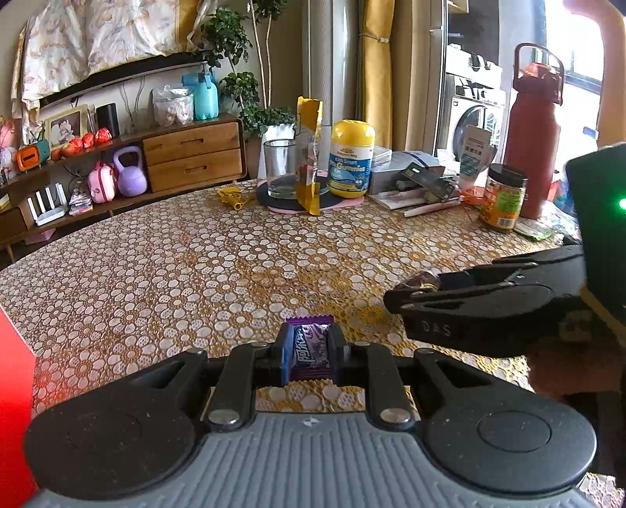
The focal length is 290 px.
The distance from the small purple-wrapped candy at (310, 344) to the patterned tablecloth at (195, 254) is 0.212 m.
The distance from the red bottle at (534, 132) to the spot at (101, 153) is 1.658 m.
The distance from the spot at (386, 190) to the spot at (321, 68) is 1.182 m.
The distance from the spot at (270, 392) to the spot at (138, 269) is 0.202 m.
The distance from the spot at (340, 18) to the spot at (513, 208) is 1.355 m.
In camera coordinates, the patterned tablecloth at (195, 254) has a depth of 0.297 m.
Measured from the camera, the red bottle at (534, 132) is 0.312 m away.
